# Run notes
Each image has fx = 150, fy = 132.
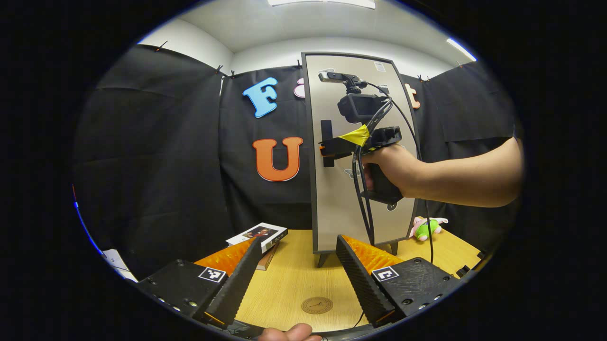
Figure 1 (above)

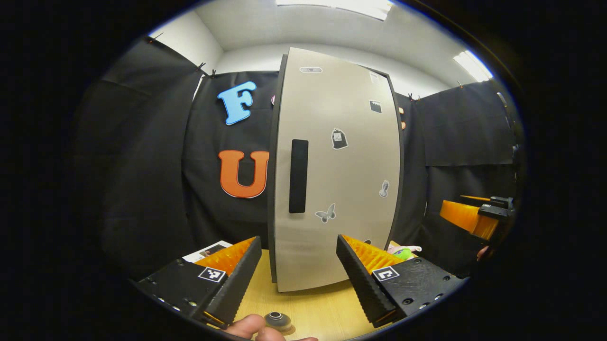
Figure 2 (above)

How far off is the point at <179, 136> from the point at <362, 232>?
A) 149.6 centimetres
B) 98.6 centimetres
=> B) 98.6 centimetres
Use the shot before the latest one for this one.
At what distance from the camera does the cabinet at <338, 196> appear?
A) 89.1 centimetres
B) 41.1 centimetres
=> B) 41.1 centimetres
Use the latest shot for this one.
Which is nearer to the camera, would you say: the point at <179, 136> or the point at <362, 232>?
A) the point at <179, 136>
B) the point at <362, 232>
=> B) the point at <362, 232>
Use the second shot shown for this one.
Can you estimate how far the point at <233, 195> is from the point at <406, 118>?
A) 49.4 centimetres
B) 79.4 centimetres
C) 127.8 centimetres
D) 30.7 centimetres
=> C) 127.8 centimetres
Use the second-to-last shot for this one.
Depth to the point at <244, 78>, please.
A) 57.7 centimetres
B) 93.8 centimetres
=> B) 93.8 centimetres
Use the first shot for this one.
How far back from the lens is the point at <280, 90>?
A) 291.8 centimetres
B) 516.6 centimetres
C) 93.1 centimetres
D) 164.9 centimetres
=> C) 93.1 centimetres
